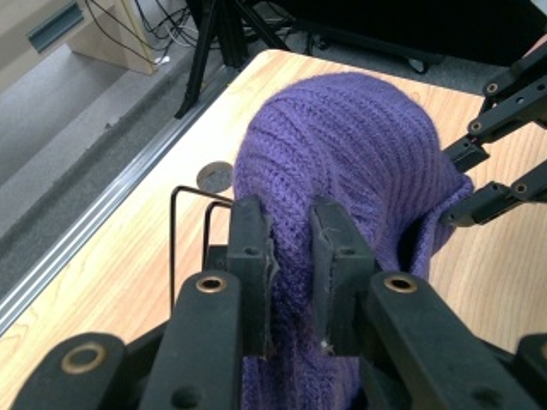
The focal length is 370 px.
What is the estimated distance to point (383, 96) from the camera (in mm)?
144

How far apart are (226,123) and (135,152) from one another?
0.891m

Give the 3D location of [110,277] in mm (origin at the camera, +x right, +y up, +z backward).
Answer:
(-175, -78, -383)

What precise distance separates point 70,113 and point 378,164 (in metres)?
1.584

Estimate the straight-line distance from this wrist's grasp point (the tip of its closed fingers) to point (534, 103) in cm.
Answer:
17.0

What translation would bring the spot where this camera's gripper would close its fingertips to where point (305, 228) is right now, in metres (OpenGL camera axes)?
(0.006, 0.001, 0.017)

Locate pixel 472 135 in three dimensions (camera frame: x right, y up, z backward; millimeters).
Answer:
(117, 41, -227)

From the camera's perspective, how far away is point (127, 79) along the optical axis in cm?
150.8

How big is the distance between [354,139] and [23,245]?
1.290 m

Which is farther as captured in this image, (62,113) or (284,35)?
(284,35)

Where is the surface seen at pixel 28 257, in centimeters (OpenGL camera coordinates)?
(-76.1, -16.2, -108.6)

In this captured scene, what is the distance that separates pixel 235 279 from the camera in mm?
72

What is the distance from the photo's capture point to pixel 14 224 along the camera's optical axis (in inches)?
45.46

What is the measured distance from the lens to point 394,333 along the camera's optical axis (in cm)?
6.1

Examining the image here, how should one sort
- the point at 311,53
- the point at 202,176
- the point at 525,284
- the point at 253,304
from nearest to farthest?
the point at 253,304 → the point at 525,284 → the point at 202,176 → the point at 311,53

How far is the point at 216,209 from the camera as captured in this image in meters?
0.417

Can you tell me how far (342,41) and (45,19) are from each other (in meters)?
1.083

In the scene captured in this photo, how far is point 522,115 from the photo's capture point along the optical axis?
209 millimetres

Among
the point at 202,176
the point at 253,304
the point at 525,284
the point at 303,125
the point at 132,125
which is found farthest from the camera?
the point at 132,125

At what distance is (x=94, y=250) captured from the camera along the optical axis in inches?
15.87

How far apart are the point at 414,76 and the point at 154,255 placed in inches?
49.95

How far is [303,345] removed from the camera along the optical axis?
0.094 meters

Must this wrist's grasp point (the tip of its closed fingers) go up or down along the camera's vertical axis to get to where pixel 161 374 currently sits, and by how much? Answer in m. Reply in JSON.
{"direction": "down", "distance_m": 0.017}

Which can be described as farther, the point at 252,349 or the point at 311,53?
the point at 311,53

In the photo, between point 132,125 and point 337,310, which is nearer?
point 337,310

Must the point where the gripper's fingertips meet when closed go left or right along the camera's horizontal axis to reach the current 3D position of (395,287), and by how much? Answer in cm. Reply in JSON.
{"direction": "right", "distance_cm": 2.1}

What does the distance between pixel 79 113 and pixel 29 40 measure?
36.9 centimetres
